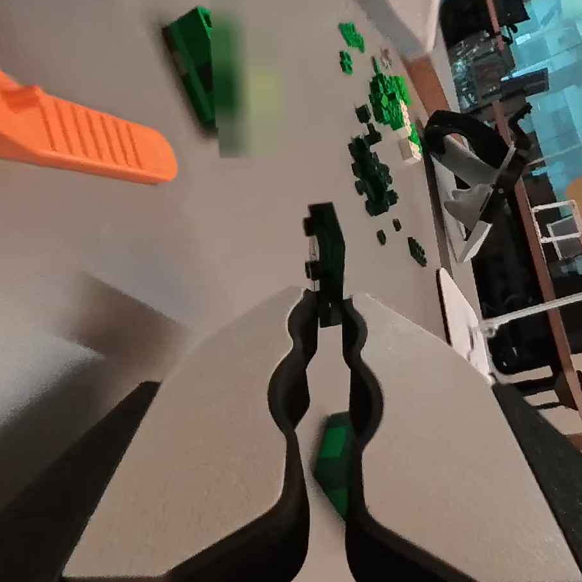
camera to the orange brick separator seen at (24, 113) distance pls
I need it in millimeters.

The camera is 118mm from the orange brick separator seen at (24, 113).

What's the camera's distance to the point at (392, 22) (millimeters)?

Roughly 120mm.

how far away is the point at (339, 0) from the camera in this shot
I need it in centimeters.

About 43.3cm.

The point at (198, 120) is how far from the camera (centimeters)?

The point at (198, 120) sits about 19.4cm away.

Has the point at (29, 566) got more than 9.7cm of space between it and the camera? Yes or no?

No.

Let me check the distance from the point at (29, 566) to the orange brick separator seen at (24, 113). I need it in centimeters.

Approximately 9.2cm.

